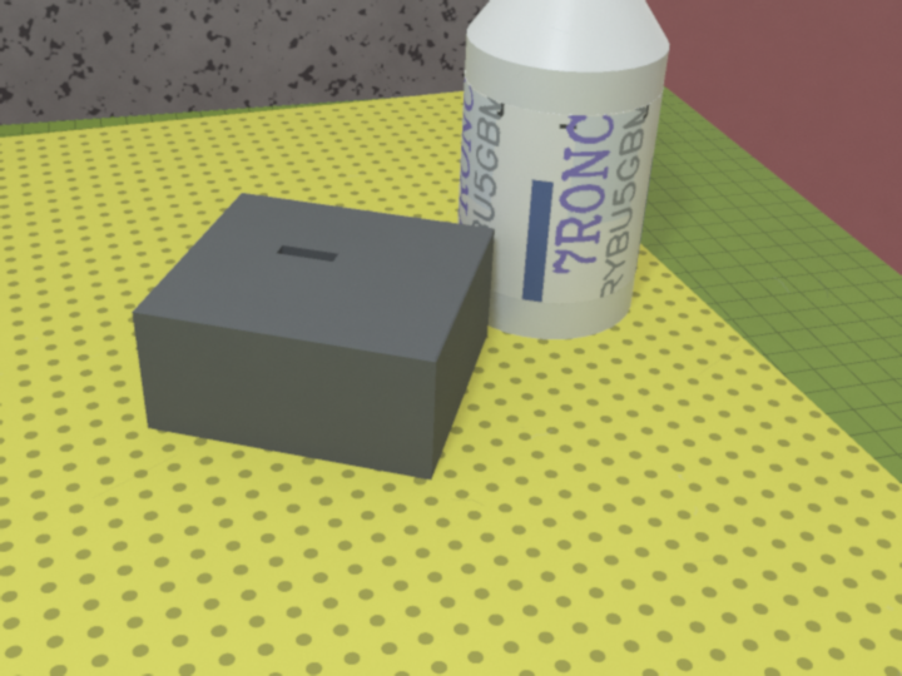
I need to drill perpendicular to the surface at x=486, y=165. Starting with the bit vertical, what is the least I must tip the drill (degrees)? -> 90
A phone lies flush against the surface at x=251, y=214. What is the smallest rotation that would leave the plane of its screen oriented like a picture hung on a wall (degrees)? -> 90
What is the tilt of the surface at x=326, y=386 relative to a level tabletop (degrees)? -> 90
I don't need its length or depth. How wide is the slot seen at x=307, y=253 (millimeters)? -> 6
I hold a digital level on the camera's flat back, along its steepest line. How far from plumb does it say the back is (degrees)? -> 33
